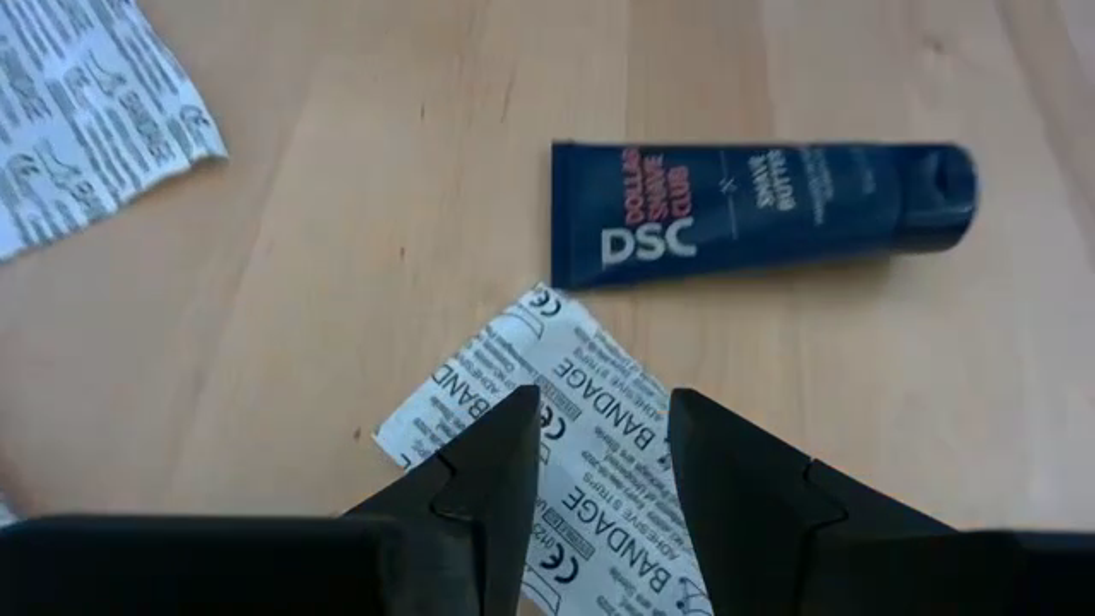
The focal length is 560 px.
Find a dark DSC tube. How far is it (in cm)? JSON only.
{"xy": [753, 213], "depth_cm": 13.5}
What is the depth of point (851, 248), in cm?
13.6
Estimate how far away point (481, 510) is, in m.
0.060
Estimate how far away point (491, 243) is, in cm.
14.5
